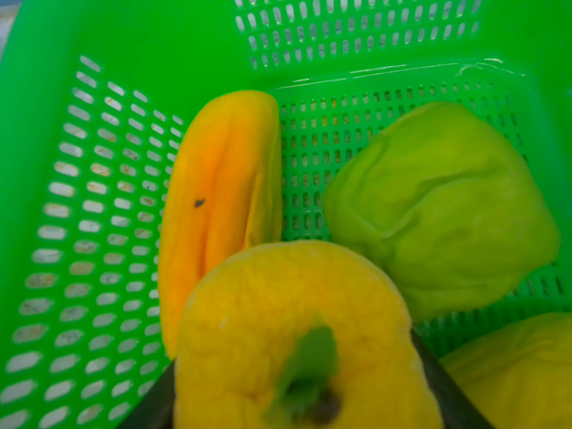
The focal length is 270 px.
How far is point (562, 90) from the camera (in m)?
0.142
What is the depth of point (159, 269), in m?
0.118
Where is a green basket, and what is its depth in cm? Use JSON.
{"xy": [528, 30], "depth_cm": 14.4}
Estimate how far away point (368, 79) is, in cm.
17.6
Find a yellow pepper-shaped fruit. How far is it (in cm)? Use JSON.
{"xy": [223, 207], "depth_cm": 12.1}
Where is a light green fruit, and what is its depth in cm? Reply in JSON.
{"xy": [434, 203], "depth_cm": 8.2}
